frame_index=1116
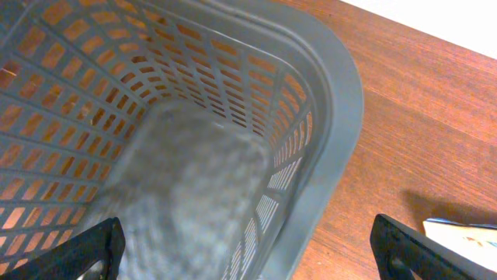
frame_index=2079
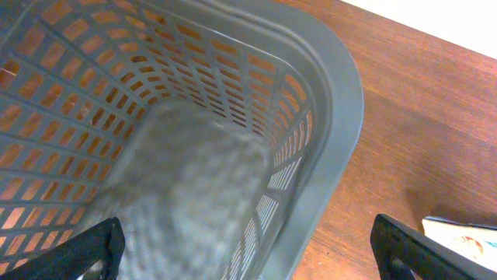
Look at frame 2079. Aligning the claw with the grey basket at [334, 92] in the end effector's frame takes 5 centimetres right and 3 centimetres up.
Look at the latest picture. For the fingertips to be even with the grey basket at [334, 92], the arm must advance 7 centimetres.
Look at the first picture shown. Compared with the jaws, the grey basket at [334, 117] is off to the right.
